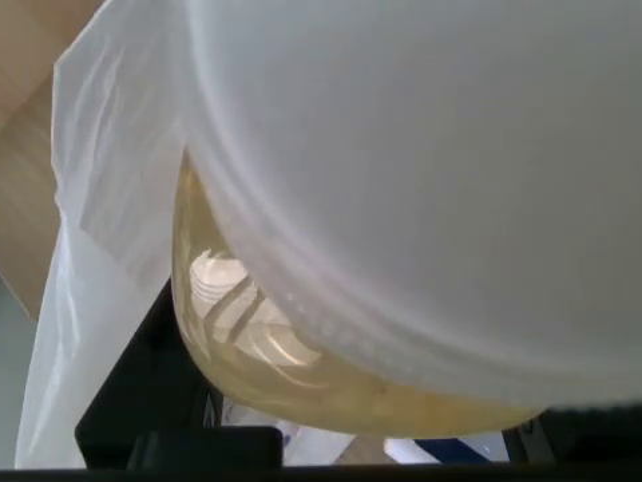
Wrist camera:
Work out how far pixel x=110, y=220 is from the camera's viewpoint.
The depth is 7.3 inches.

Can you tell how much farther the camera is from pixel x=30, y=209 than from pixel x=110, y=105?
9.4 inches behind.

Between pixel x=2, y=127 and pixel x=106, y=201, which is nearer the lens?
Pixel x=106, y=201 is nearer.

How far away does pixel x=82, y=212 sit from the point where this was shot?
Close to 7.1 inches.

